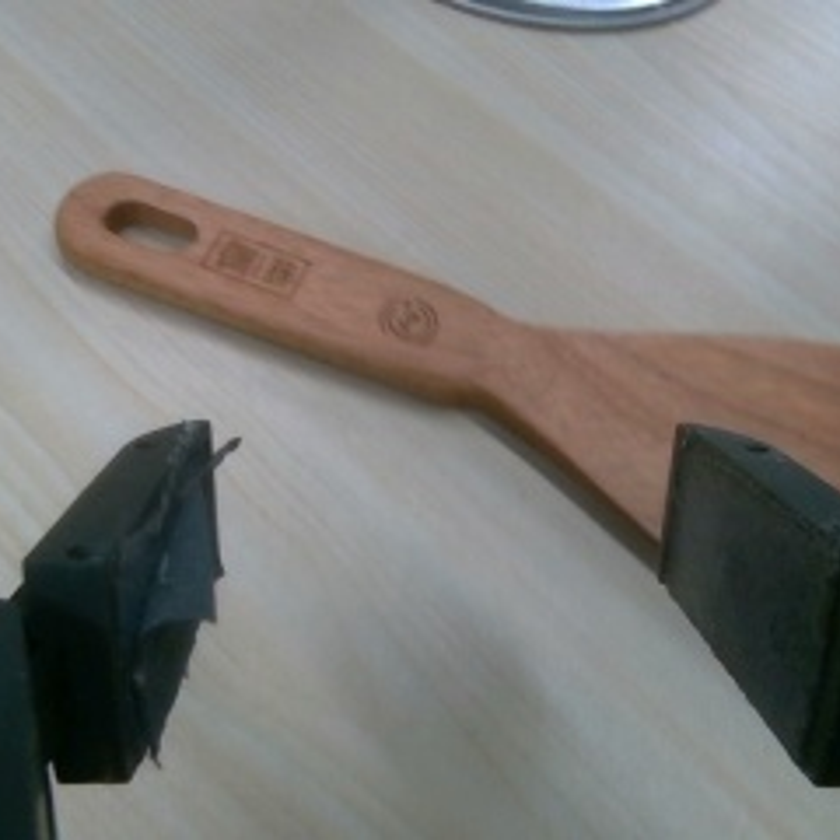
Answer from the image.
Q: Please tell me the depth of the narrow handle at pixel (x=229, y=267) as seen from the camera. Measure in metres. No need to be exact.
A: 0.16
